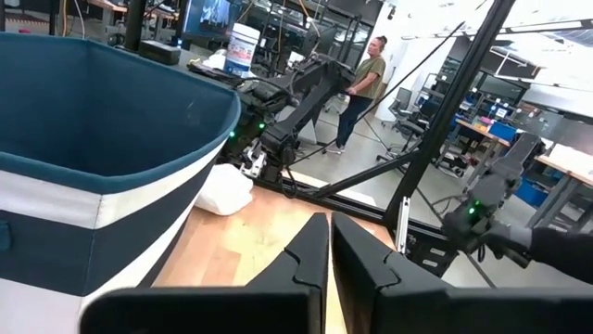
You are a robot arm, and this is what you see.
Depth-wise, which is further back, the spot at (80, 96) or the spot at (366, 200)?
the spot at (366, 200)
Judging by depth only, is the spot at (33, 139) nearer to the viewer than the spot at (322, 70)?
yes
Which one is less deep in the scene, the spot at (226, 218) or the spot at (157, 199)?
the spot at (157, 199)
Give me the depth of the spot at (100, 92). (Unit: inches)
approximately 19.9 in
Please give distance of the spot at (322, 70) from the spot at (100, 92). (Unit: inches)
approximately 19.4 in
